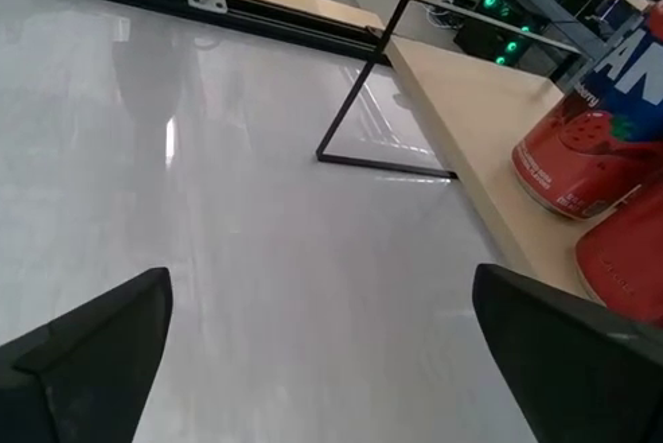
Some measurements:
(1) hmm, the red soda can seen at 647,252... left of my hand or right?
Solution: Right.
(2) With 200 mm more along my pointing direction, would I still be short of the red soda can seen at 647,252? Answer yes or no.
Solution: No.
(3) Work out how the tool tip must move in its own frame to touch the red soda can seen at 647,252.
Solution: Right: 161 mm, down: 31 mm, forward: 89 mm.
